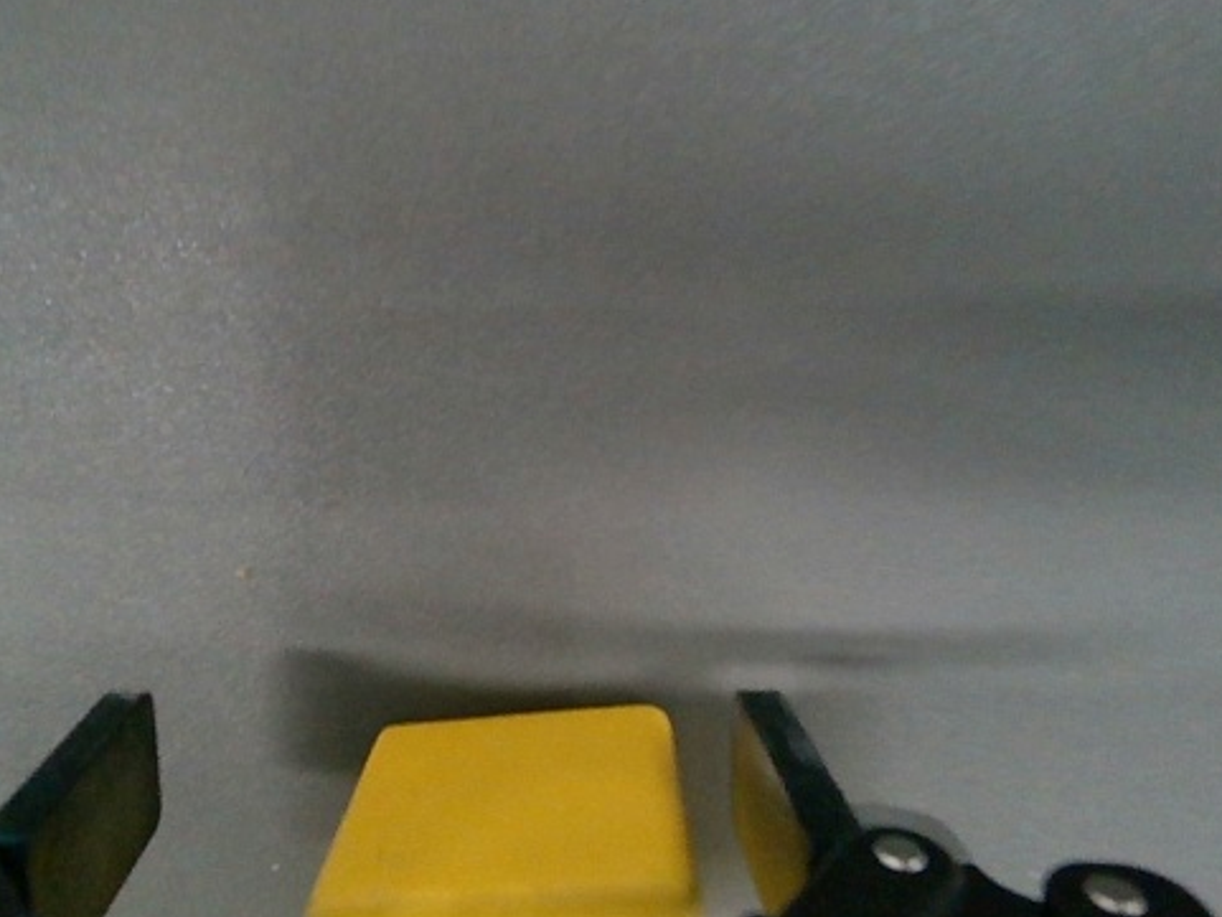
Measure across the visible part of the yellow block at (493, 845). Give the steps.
Real size ≈ 4.7 cm
Edges: (334, 845), (687, 845)
Apparent size = 687 − 334 = 353 px
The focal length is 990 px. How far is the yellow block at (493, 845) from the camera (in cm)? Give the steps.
Depth = focal length × real size ÷ apparent size = 990 × 4.7 ÷ 353 = 13.2 cm
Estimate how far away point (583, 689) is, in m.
0.166
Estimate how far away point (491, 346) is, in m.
0.160
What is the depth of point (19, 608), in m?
0.172
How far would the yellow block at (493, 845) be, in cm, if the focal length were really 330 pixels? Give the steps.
Depth = focal length × real size ÷ apparent size = 330 × 4.7 ÷ 353 = 4.4 cm
